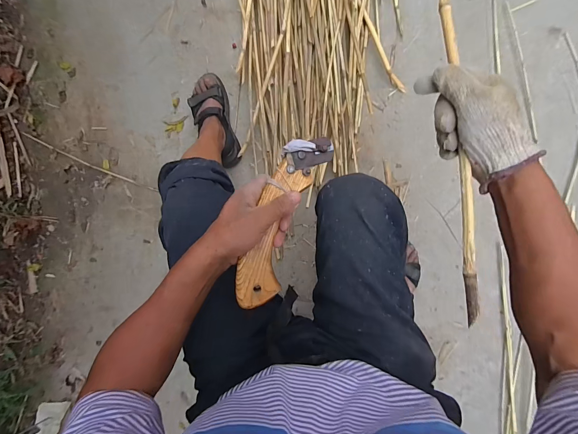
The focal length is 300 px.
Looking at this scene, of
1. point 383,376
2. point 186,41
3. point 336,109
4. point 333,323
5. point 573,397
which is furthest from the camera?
point 186,41

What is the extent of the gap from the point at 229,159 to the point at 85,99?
1.790 ft

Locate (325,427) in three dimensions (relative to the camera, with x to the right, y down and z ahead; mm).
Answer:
(35, 201, 287)

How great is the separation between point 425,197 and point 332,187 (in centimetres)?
49.3

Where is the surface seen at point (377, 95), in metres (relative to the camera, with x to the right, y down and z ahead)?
(0.256, -0.351, 0.881)

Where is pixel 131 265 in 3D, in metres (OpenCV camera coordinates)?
(-0.506, 0.157, 0.940)

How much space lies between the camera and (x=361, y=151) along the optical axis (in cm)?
88.0

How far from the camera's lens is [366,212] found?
46.2 cm

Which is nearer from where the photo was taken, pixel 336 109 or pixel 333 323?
pixel 333 323

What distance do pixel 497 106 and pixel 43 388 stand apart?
1412 mm

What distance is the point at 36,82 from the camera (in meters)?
0.976

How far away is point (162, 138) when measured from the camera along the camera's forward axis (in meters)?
0.933

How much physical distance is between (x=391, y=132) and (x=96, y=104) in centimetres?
93.7

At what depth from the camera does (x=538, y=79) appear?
0.833 meters

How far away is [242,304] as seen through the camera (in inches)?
14.01

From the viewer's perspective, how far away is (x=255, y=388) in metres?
0.330

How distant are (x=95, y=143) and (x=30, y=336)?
68.0 cm

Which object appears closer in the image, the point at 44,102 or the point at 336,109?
the point at 336,109

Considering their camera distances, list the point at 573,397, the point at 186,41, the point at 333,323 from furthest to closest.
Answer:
the point at 186,41 → the point at 333,323 → the point at 573,397

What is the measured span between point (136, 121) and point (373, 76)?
75.2 cm

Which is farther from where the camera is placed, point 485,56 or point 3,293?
point 3,293

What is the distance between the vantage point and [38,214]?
3.176ft

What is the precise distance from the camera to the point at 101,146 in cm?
95.2
